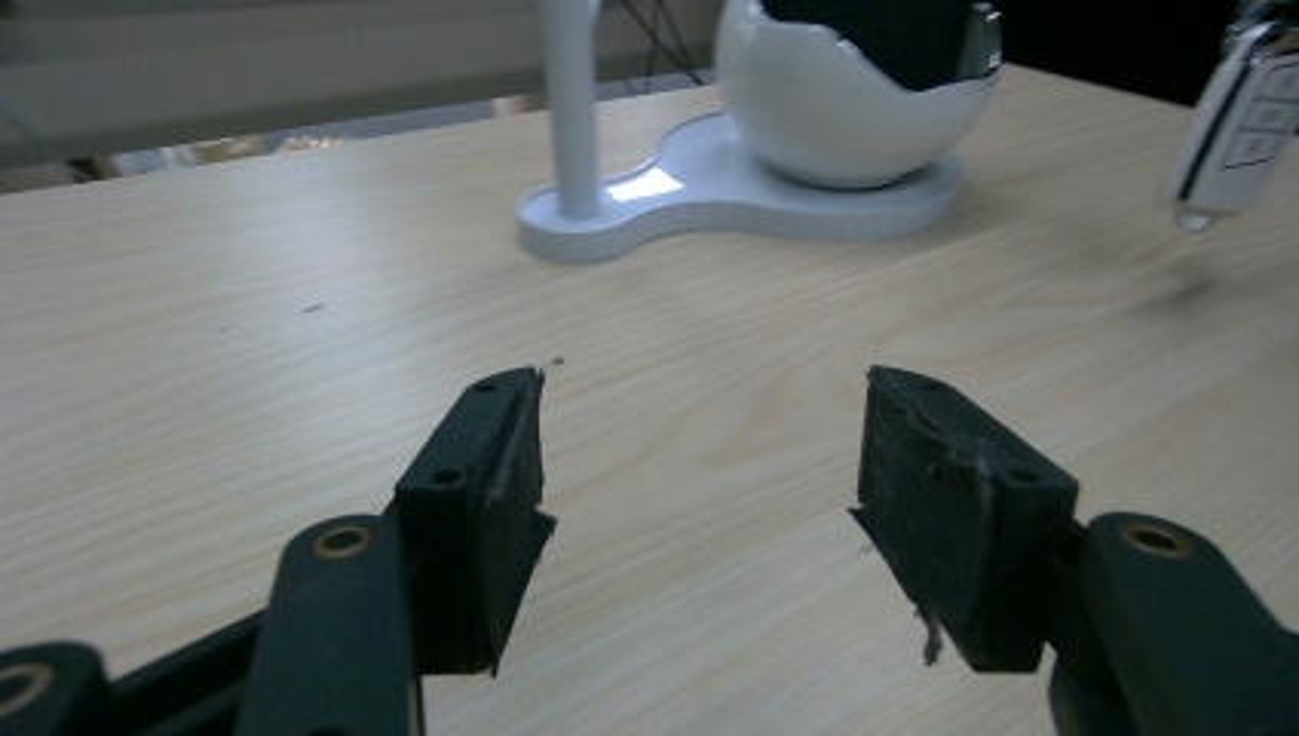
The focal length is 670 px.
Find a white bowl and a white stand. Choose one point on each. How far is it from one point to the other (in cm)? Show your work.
White bowl: at (847, 130), depth ≈ 29.4 cm
White stand: at (700, 188), depth ≈ 33.1 cm
Offset in the image plane ≈ 6.5 cm
Depth offset = 33.1 - 29.4 = 3.7 cm
Total distance = √(offset in the image plane² + depth offset²) = √(6.5² + 3.7²) = 7.5 cm
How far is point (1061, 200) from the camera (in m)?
0.364
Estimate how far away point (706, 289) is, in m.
0.284
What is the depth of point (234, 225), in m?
0.330
